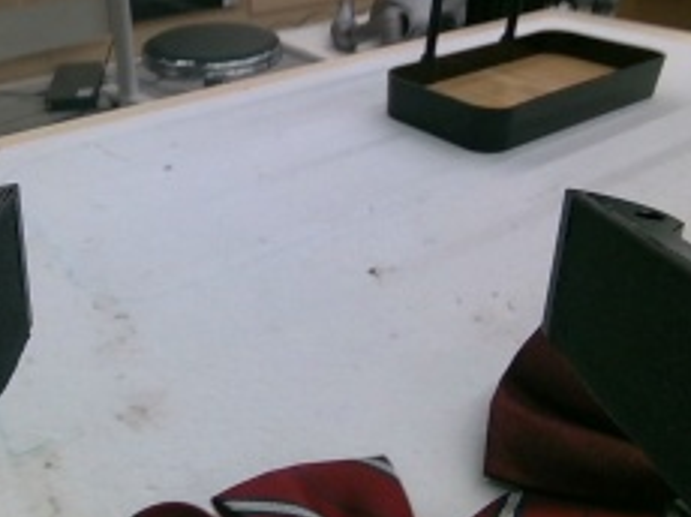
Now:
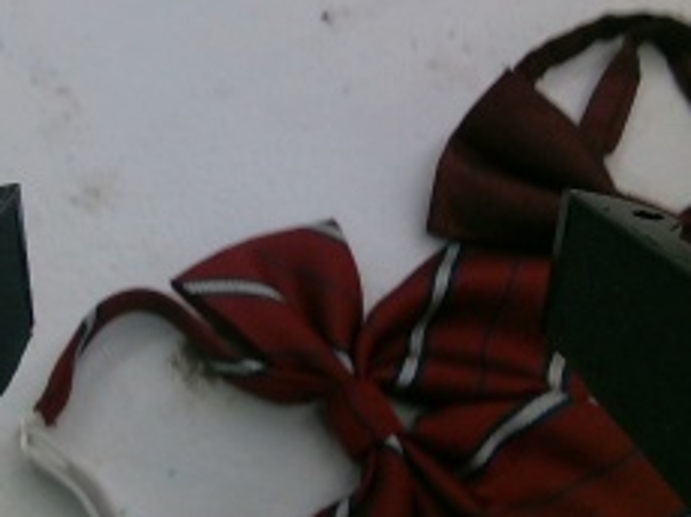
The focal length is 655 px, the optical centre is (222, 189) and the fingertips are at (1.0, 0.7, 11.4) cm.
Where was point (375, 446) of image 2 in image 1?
out of view
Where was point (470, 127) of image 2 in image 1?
[520, 368]
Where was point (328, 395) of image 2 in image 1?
out of view
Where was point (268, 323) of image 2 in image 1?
out of view
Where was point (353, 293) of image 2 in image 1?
out of view
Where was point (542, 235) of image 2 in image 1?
[615, 487]
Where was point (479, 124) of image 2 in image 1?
[530, 363]
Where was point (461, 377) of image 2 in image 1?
out of view
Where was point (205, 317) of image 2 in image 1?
out of view
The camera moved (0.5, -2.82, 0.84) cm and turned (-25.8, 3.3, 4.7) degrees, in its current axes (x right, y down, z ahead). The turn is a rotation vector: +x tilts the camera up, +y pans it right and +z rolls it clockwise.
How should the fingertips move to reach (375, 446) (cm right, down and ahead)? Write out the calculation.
Same point in image 1: out of view, so can't triangulate
Depth by eye ≈ 16.2 cm
Right of the camera = (x − centre x) × depth ÷ focal length = (375 − 222) × 16.2 ÷ 655 = 3.8 cm
Down from the camera = (y − centre y) × depth ÷ focal length = (446 − 189) × 16.2 ÷ 655 = 6.4 cm
Offset = (right, down, depth) − fingertips = (3.8, 6.4, 16.2) − (1.0, 0.7, 11.4) = (2.8, 5.7, 4.8) cm
Between the fingers? no
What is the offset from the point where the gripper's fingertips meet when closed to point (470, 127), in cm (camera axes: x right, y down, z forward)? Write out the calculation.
Same point in image 1: (520, 368)
Lens distortion: small
Corrected for the turn = (520, 368) rotated by (25.8, -3.3, -4.7) degrees = (473, 44)
Shift in y = 44 − 127 = -83 px
Pixels from centre = 44 − 189 = -145 px
Depth = (focal length × move down − pixels from centre × move ahead) ÷ shift = (655 × (-2.82) − (-145) × 0.84) ÷ (-83) = (-1847.1 − (-121.8)) ÷ (-83) = -1725.3 ÷ (-83) = 20.8 cm
Right of the camera = (x − centre x) × depth ÷ focal length = (470 − 222) × 20.8 ÷ 655 = 7.9 cm
Down from the camera = (y − centre y) × depth ÷ focal length = (127 − 189) × 20.8 ÷ 655 = -2.0 cm
Offset = (right, down, depth) − fingertips = (7.9, -2.0, 20.8) − (1.0, 0.7, 11.4) = (6.9, -2.7, 9.4) cm
Between the fingers? no
